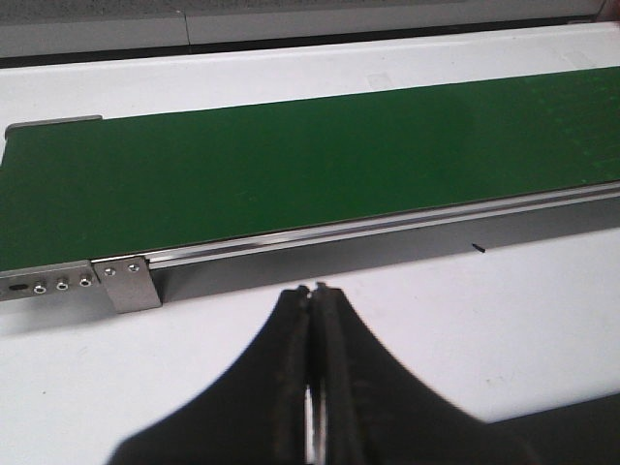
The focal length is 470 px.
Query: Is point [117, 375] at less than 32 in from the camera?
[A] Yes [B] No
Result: [A]
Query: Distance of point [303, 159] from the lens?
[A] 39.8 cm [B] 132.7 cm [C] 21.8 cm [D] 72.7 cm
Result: [A]
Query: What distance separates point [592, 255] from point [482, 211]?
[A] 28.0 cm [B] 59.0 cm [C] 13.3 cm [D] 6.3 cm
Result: [C]
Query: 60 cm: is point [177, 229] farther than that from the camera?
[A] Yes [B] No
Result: [B]
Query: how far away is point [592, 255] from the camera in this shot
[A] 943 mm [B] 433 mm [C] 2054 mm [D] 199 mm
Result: [B]
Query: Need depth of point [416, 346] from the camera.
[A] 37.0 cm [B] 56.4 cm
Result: [A]
